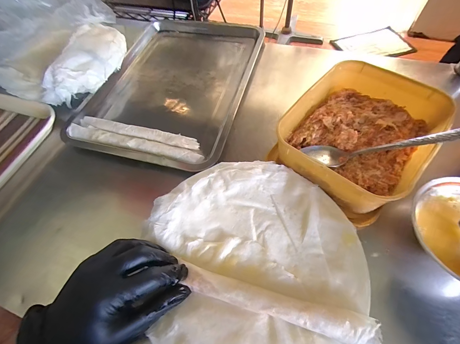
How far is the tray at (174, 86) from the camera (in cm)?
45.9
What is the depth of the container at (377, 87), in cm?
30.3
